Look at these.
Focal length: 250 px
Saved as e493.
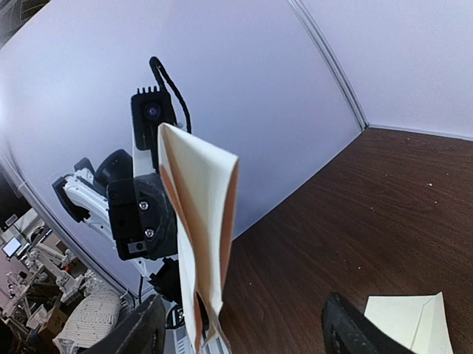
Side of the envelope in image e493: right.
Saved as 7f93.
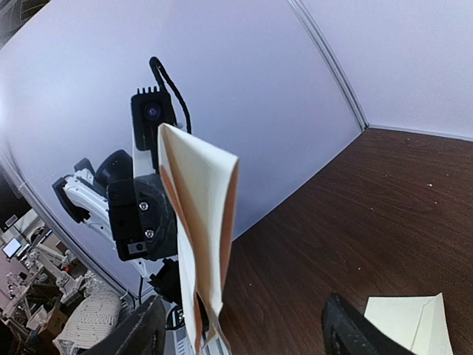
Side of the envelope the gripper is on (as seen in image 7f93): left
